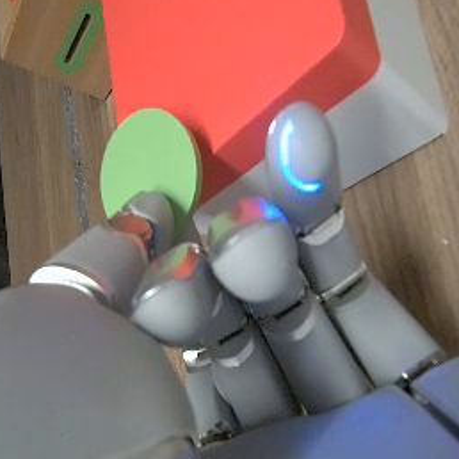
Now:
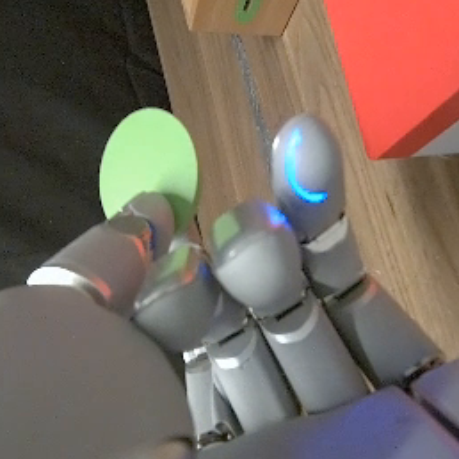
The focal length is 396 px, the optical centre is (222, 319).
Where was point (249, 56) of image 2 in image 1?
[77, 111]
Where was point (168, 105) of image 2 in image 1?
out of view
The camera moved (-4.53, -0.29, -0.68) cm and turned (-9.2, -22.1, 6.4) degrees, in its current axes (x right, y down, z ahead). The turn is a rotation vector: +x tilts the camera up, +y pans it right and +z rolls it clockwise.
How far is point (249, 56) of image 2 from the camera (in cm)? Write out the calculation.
In image 1: (77, 111)
Lens distortion: small, but non-square pixels can throw off triangulation
Depth: about 41.5 cm
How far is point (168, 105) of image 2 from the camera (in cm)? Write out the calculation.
In image 1: out of view, so can't triangulate
Depth: about 70.4 cm
